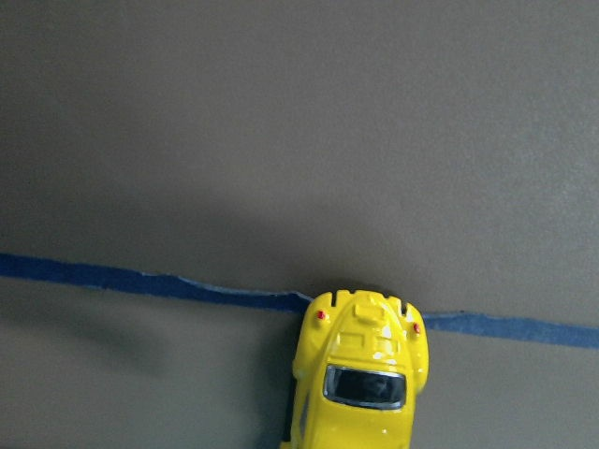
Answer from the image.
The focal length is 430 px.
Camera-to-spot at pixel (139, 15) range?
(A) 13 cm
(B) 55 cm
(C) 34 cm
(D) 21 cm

A

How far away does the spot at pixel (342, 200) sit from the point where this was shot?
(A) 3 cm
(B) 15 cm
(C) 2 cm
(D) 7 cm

B

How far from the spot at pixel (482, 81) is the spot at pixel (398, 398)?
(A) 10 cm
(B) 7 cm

A

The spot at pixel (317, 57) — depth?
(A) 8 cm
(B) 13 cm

B

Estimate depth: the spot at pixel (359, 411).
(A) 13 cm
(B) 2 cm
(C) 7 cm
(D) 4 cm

A

